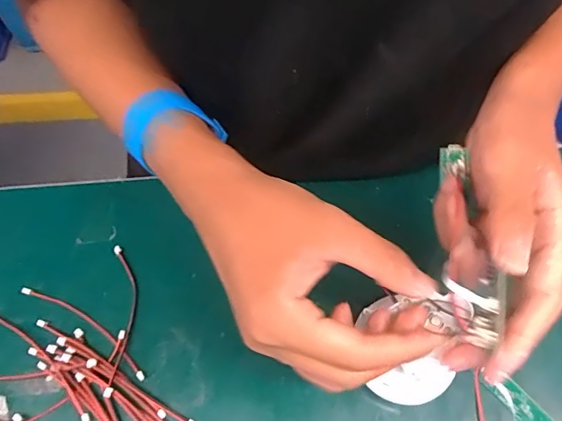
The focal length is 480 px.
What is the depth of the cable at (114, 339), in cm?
32.1
